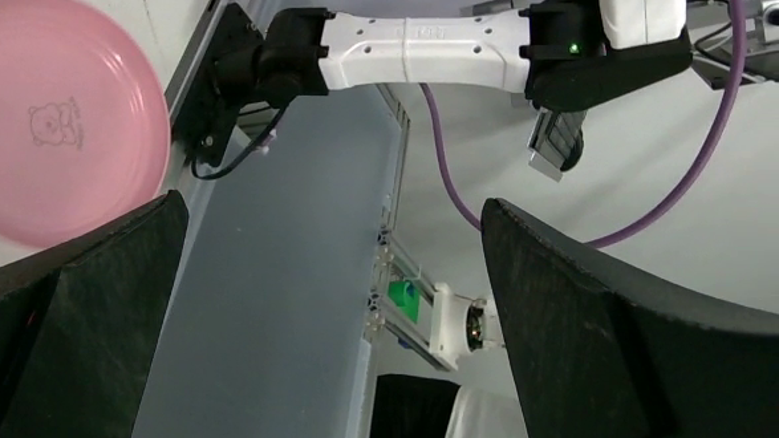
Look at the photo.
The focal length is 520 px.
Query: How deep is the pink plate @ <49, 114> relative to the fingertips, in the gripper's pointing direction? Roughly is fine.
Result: Approximately 19 cm.
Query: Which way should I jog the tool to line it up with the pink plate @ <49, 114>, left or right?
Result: Left, that's it.
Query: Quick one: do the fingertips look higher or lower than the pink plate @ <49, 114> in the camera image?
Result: The fingertips are lower in the camera image.
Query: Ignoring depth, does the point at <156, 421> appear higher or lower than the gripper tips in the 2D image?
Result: In the 2D image, the point at <156, 421> appears lower than the gripper tips.
